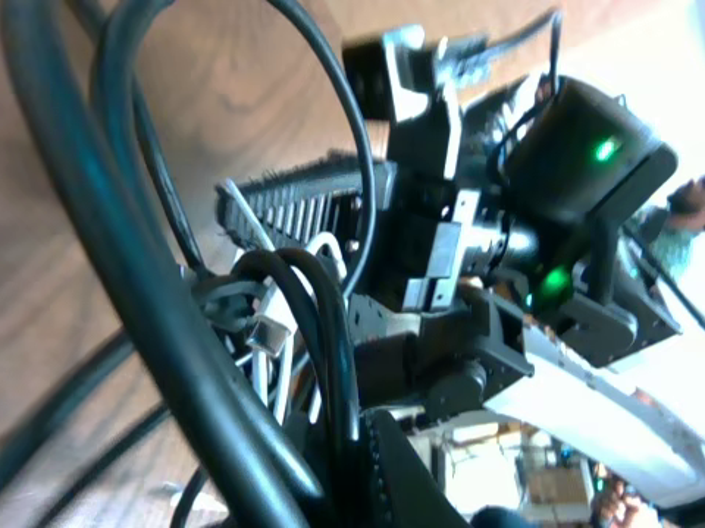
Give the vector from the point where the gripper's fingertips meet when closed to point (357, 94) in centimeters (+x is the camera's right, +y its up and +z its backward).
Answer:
(0.7, 11.9, -14.5)

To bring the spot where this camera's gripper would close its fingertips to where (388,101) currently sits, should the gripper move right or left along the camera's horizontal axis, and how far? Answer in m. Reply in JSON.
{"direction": "right", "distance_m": 0.021}

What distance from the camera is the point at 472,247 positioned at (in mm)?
250

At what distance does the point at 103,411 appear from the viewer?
0.25m

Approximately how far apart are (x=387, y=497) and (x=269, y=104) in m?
0.48

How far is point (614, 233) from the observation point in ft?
0.85

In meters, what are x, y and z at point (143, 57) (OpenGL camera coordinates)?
(-0.156, 0.154, -0.349)

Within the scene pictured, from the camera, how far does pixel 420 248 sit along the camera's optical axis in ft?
0.70

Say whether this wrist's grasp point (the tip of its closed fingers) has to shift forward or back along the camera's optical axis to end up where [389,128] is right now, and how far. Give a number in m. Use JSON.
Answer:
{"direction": "forward", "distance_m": 0.143}

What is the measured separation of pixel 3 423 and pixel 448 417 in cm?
26.4

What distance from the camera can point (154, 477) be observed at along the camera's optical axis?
0.864 ft

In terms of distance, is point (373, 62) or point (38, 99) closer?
point (38, 99)

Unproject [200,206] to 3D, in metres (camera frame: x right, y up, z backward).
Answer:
(-0.115, 0.044, -0.358)

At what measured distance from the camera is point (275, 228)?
21.4cm

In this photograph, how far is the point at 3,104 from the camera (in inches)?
9.70

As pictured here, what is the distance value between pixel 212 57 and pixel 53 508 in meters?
0.37

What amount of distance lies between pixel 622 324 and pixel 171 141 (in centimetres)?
32.1

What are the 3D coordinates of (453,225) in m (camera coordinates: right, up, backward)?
(0.044, 0.017, -0.212)

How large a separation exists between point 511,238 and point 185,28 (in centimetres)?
32.9

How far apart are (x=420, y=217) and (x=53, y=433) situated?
203mm

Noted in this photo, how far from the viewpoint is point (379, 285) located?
227 millimetres

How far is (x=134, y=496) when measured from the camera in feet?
0.82

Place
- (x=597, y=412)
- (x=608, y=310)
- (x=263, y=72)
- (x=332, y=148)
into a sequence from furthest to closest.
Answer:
(x=332, y=148)
(x=263, y=72)
(x=597, y=412)
(x=608, y=310)

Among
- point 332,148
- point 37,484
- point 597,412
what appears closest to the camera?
point 37,484

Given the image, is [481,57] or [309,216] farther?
[481,57]

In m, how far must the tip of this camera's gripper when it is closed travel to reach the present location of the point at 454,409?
0.26

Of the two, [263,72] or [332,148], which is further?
[332,148]
